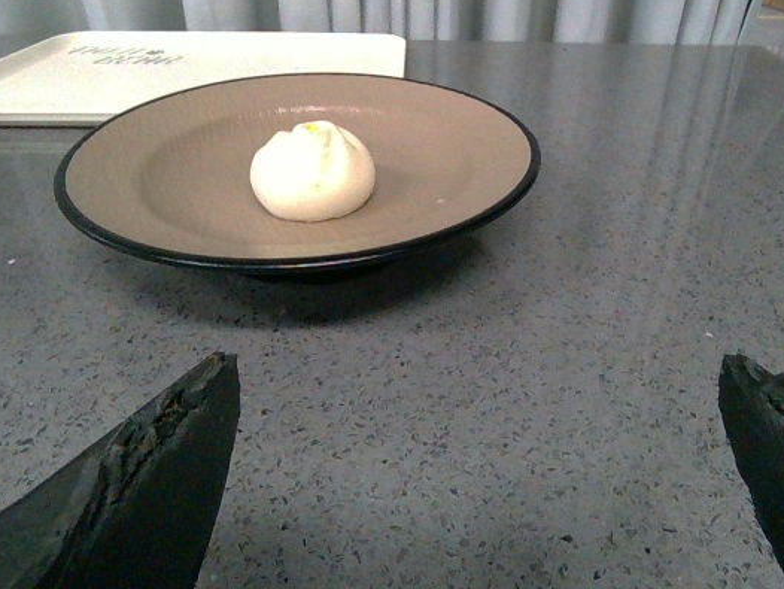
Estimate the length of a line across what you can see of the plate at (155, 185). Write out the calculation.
Real size ≈ 20.5 cm
Edges: (57, 173), (535, 173)
Size in the image = 535 − 57 = 478 px
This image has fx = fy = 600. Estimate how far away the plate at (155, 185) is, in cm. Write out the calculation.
Distance from the camera = focal length × real size / size in the image = 600 × 20.5 / 478 = 25.7 cm
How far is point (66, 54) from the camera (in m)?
0.617
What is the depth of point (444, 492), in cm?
17.9
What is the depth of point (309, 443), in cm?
19.4
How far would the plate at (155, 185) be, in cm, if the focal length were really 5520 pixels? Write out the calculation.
Distance from the camera = focal length × real size / size in the image = 5520 × 20.5 / 478 = 236.7 cm
